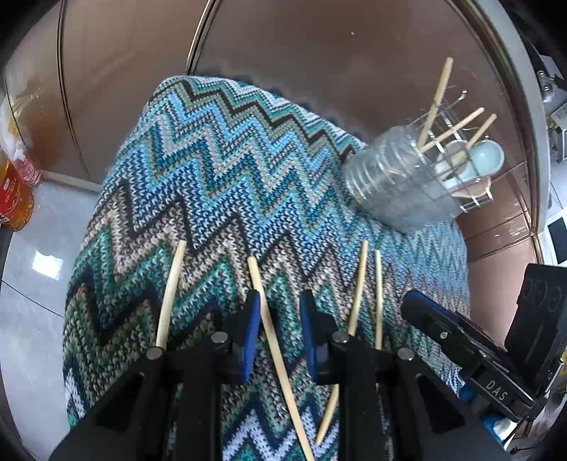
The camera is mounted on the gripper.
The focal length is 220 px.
Operator: please estimate depth for the surface at 182,253
Robot: 0.125 m
Operator: Find which of the surface at 235,269 and the surface at 302,185 lies farther from the camera.
Robot: The surface at 302,185
Operator: I want to know how far the surface at 200,177 is from the camera.
Robot: 0.147 m
Operator: Please tell me the depth of the surface at 311,92 as seen from the camera.
Robot: 0.232 m
